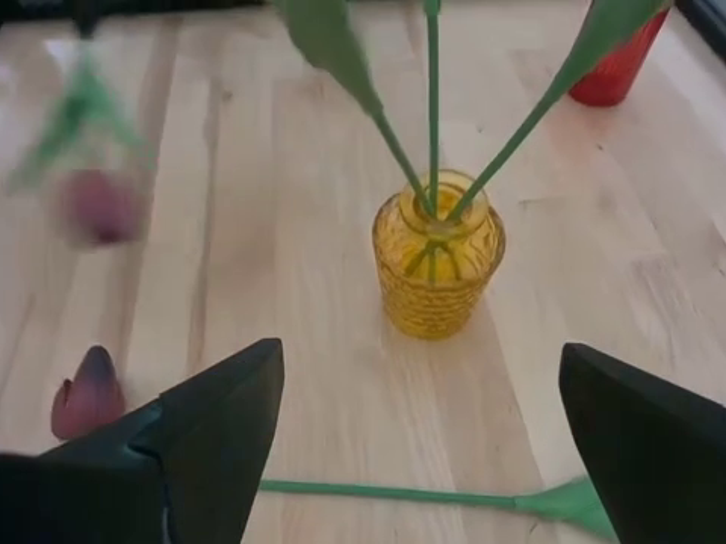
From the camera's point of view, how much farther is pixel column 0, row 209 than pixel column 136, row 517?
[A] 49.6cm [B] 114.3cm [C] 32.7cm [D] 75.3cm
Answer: C
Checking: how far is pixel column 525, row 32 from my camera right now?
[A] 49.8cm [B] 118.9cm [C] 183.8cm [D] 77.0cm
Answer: A
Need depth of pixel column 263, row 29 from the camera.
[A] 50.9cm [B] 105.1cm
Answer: A
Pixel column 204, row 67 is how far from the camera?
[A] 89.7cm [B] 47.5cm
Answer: B
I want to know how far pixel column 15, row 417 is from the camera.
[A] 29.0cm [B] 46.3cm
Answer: A
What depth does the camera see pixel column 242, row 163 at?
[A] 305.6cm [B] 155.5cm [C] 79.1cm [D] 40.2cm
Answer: D
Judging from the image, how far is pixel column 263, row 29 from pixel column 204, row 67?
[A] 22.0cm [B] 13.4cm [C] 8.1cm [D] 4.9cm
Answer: C
